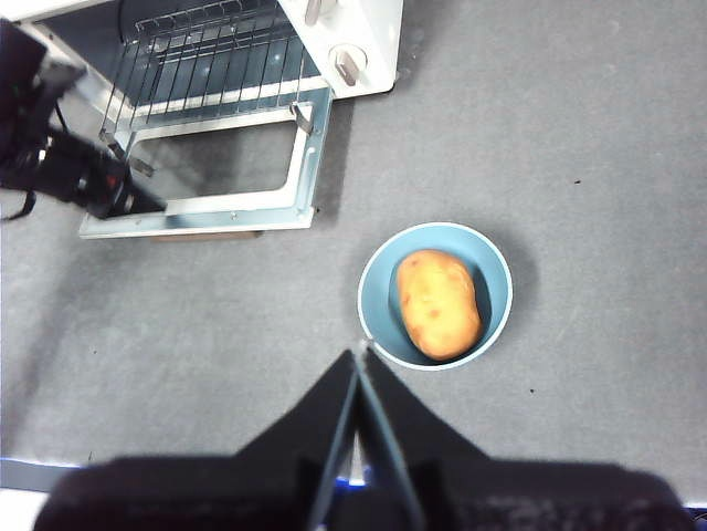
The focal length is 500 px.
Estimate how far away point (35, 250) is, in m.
0.638
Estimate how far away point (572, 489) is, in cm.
5.5
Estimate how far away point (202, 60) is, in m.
0.605
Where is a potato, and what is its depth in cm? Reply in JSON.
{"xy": [440, 302], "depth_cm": 37.6}
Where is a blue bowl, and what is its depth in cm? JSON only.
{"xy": [381, 298], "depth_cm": 42.6}
